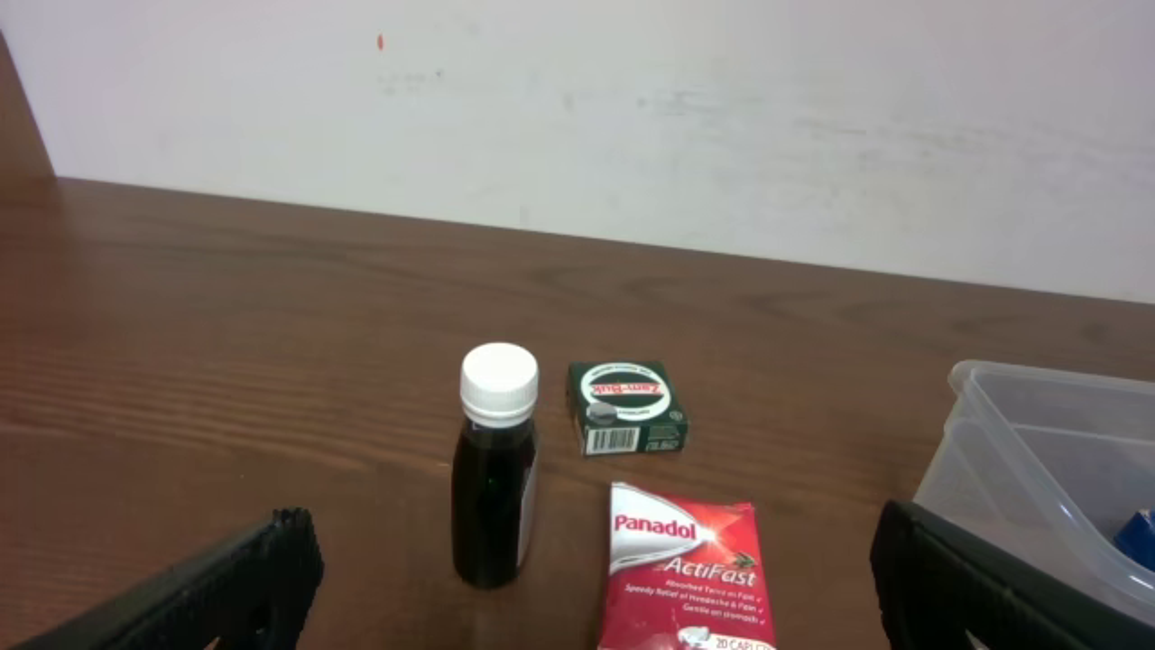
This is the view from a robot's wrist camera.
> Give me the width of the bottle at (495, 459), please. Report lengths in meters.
~0.034 m.
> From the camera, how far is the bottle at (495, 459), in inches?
~9.0 in.
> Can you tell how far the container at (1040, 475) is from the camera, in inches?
~8.9 in.
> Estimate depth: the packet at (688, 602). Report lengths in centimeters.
~23.4 cm.
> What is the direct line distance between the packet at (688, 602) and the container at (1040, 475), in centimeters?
~14.6 cm.
